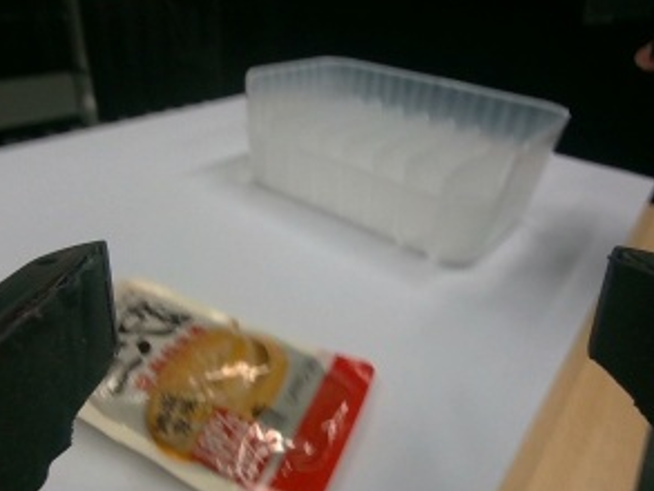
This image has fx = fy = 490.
measured distance the spot at pixel <119, 376> to the pouch at pixel <226, 398> - 49 millimeters.
depth reading for the pouch at pixel <226, 398> - 204 millimeters.
the spot at pixel <159, 427> vs the spot at pixel <146, 230> nearer - The spot at pixel <159, 427>.
the spot at pixel <521, 474> depth value - 219 millimeters.
the spot at pixel <514, 483> depth value - 213 millimeters.
the spot at pixel <119, 376> depth - 209 millimeters.
dist the spot at pixel <514, 483> to the spot at pixel <146, 230> - 277 millimeters.
measured distance the spot at pixel <521, 474> to the spot at pixel <135, 313> - 199 millimeters.
